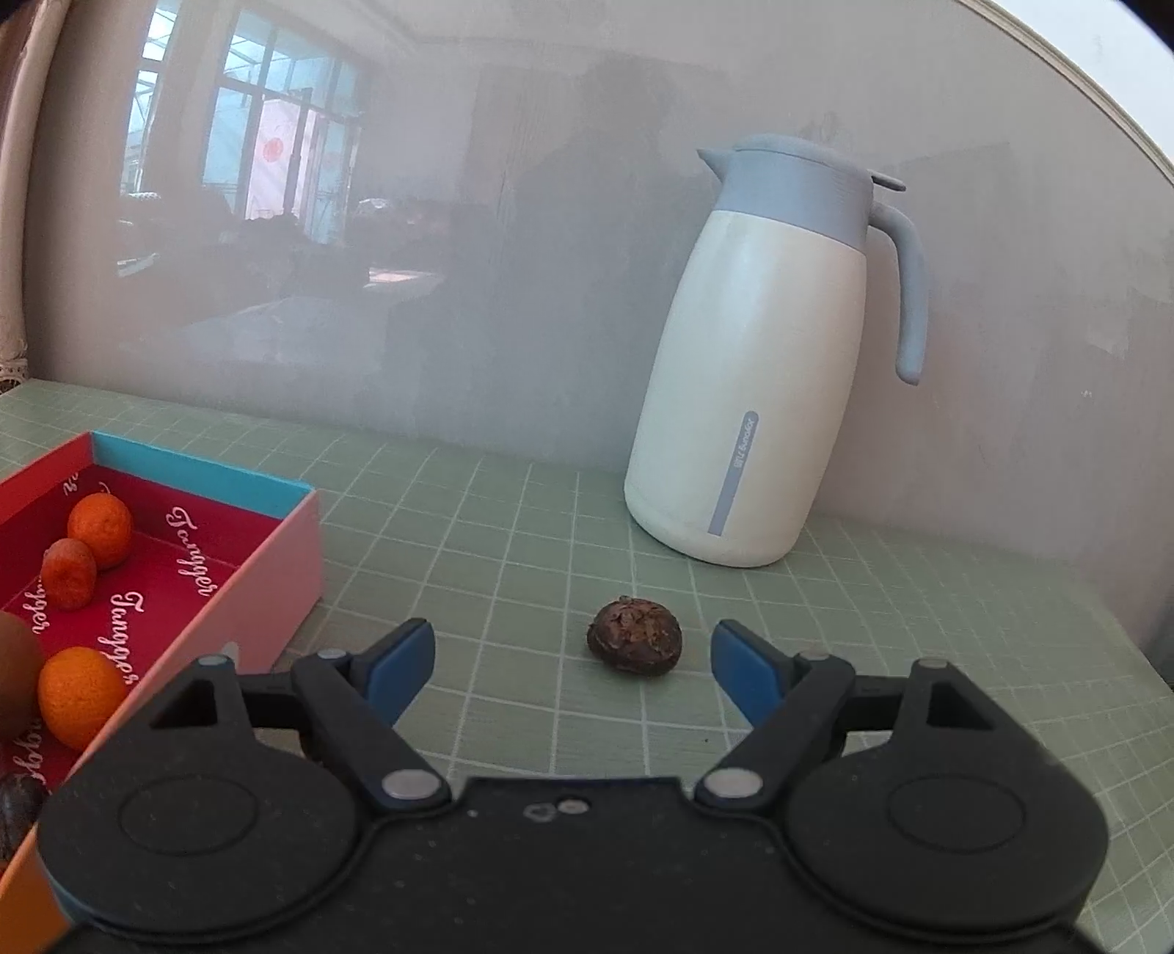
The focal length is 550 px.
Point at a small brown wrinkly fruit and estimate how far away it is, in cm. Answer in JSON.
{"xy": [635, 641], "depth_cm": 21.7}
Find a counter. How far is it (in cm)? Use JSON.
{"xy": [514, 558], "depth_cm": 28.8}
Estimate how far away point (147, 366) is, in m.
0.388
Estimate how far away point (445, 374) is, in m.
0.392
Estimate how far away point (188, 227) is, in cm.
33.8
